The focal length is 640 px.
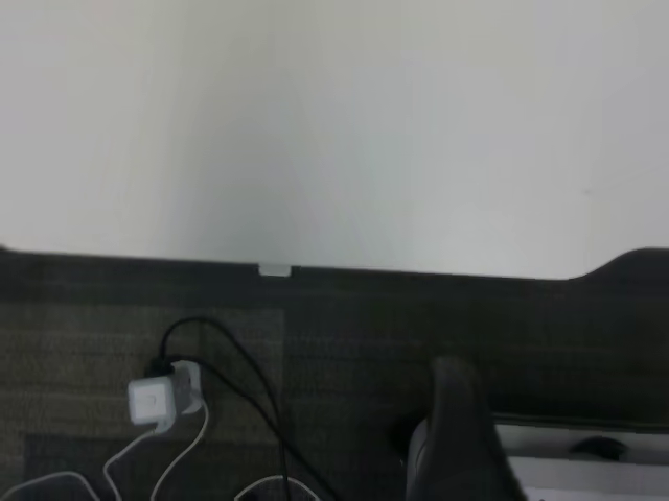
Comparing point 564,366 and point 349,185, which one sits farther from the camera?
point 564,366

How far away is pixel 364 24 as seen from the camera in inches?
17.67

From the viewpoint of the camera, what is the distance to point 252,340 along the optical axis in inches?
48.04

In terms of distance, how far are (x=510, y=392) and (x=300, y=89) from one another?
89.5cm

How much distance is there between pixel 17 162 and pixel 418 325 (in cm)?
86.2

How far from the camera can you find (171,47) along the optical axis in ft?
1.476

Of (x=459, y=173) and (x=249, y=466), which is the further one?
(x=249, y=466)

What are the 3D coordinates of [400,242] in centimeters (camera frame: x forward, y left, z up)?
(44.6, -4.1, 1.1)

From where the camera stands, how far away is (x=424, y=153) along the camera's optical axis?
1.464ft

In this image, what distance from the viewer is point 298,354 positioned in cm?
121.4

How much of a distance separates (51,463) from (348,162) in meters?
1.069

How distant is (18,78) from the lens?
45.1 centimetres

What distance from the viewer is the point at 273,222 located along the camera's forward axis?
44.6 cm

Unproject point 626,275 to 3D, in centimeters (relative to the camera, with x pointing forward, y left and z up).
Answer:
(120.3, -53.1, -3.2)

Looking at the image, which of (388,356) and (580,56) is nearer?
(580,56)

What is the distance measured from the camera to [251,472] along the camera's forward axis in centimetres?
121.5

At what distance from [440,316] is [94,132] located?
2.809 ft
